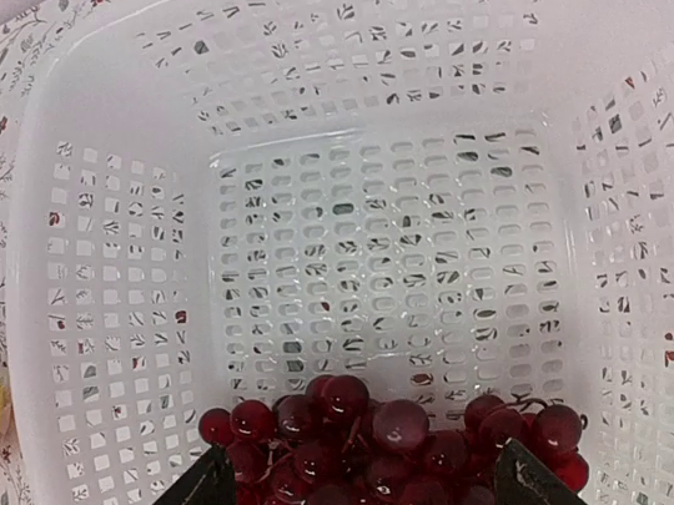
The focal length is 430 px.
(1) is the surface at [378, 453] behind the surface at [451, 235] depth-wise
Solution: No
(2) is the surface at [205, 322] behind the surface at [567, 156] depth-wise
Solution: Yes
(3) is the surface at [376, 211] behind the surface at [253, 77] depth-wise
Solution: Yes
(4) Next, the distance between the surface at [567, 156] and the surface at [376, 211].
Solution: 10.2 centimeters
(5) Work out how far the surface at [212, 363] is from the camera's viewpoint.
Solution: 22.2 centimeters
